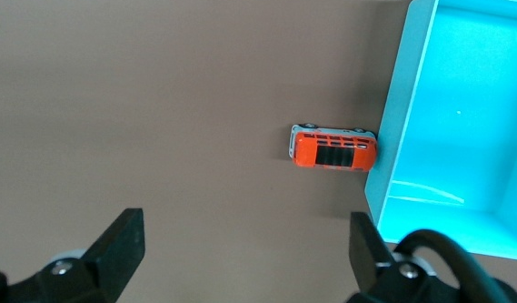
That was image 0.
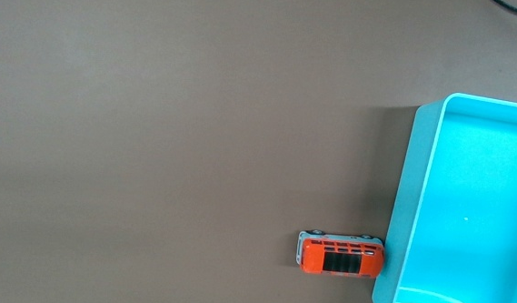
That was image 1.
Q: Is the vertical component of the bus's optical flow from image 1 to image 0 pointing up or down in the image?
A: Up.
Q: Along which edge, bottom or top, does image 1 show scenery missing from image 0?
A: Top.
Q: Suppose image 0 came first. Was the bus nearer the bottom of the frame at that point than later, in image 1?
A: No.
